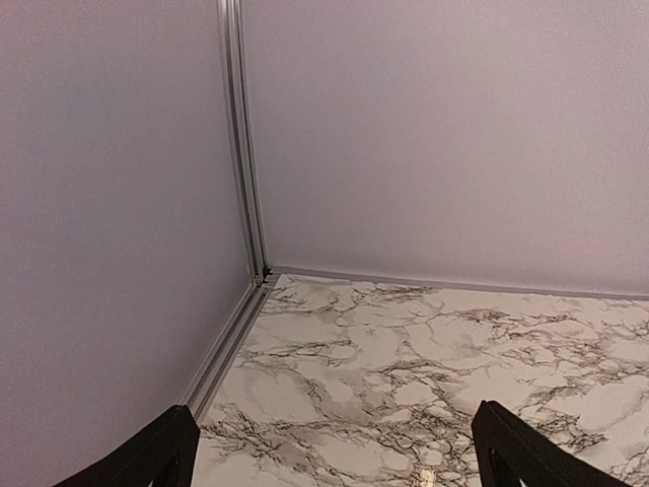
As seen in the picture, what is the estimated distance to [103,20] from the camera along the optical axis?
0.787ft

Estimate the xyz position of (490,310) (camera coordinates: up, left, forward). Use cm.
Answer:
(-10.6, -28.3, 55.6)

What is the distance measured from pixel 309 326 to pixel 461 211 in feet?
1.075

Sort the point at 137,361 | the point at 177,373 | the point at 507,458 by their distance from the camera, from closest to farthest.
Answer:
the point at 507,458
the point at 137,361
the point at 177,373

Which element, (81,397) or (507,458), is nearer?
(507,458)

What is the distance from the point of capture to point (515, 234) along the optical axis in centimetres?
56.8

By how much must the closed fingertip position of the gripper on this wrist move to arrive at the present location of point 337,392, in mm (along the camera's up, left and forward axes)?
(-137, -8, 342)

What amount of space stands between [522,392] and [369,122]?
0.475m

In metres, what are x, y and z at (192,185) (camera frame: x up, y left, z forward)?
(0.096, 0.202, 0.467)

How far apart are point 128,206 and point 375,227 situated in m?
0.423

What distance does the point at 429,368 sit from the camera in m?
0.460

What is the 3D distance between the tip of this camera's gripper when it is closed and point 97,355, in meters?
0.328

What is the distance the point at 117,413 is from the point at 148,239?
216 millimetres

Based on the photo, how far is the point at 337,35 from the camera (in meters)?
0.460

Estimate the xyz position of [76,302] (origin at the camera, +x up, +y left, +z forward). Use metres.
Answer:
(-0.051, 0.249, 0.270)

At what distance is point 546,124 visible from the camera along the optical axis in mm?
456

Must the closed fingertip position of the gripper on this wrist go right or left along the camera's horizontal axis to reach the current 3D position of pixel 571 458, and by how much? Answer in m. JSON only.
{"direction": "right", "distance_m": 0.054}

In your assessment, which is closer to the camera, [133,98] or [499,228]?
[133,98]

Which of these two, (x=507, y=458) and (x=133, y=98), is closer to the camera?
(x=507, y=458)

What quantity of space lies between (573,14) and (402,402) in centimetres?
63.5

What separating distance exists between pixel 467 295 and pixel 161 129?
566 millimetres

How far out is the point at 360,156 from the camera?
56.1 centimetres

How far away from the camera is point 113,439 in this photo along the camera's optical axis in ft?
1.000

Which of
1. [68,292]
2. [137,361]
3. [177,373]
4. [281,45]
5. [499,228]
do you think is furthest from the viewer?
[499,228]

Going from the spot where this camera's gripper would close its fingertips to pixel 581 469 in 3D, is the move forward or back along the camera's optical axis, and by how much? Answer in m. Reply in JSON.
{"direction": "back", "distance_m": 0.043}

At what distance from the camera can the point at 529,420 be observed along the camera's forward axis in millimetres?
363

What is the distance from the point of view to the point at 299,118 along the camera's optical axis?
54.6 centimetres
